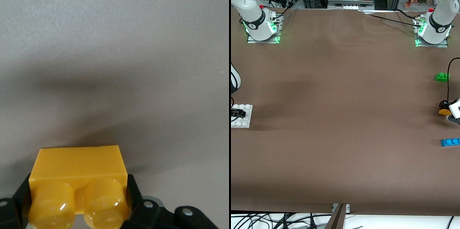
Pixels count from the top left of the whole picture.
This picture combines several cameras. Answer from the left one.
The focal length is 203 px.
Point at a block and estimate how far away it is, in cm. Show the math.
Position in the image: (78, 169)
Endpoints: (30, 188), (126, 187)
Apparent size = sqrt((126 - 30)^2 + (188 - 187)^2) = 96 px
Physical size ≈ 6.1 cm
Distance = focal length * physical size / apparent size = 203 * 6.1 / 96 = 12.9 cm
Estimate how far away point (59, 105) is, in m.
0.149
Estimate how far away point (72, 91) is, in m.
0.148
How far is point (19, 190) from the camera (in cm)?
12.9
